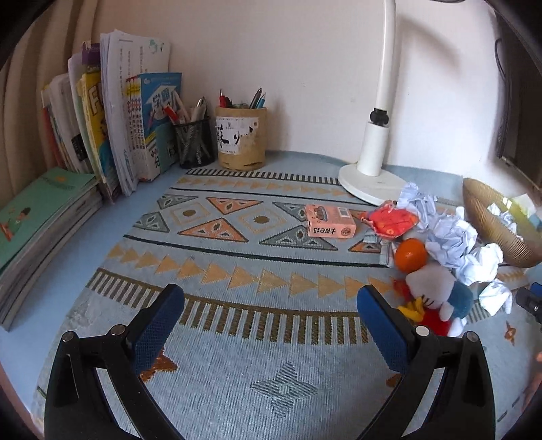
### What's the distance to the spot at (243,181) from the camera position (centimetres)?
About 34.1 centimetres

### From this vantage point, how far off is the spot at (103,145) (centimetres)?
About 23.4 centimetres

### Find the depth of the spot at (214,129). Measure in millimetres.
About 396 millimetres

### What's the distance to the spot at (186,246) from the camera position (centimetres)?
About 21.4 centimetres

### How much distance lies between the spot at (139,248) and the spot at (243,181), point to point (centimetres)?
About 20.0 centimetres

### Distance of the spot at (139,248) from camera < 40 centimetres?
Yes

